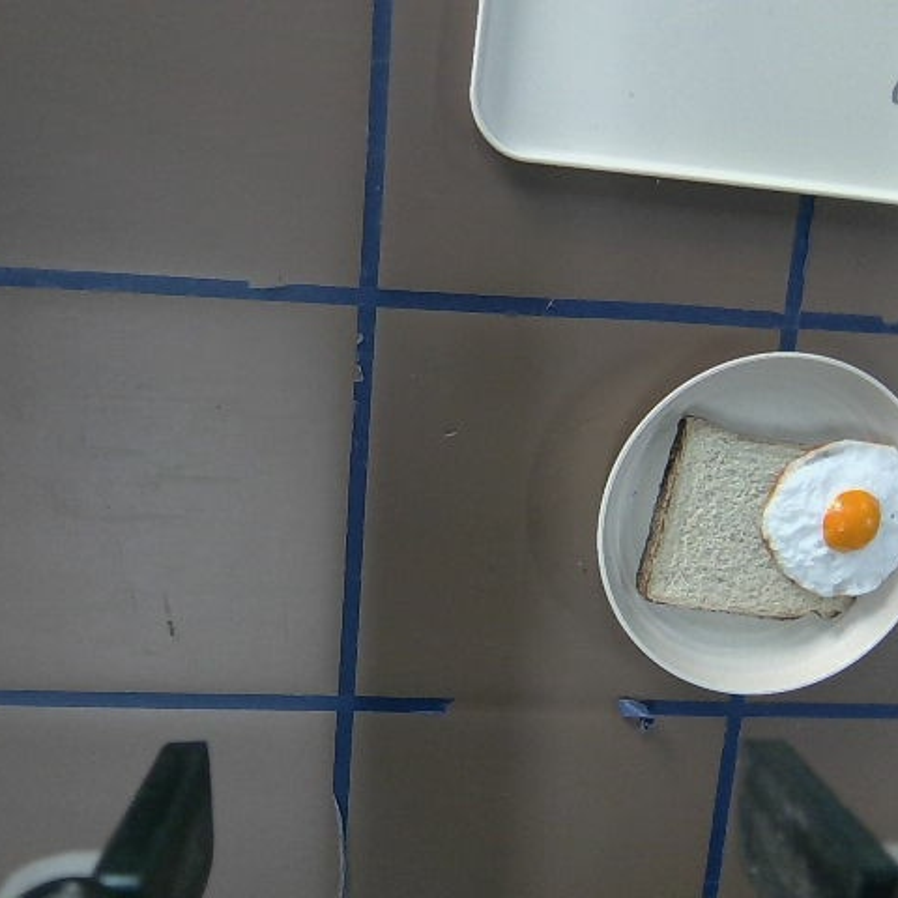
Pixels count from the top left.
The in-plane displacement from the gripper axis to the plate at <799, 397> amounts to 21.1 centimetres right and 5.1 centimetres up.
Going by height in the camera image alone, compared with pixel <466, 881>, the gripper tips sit higher.
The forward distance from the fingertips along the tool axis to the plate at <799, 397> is 34.0 centimetres.
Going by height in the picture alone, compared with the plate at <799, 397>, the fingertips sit lower.
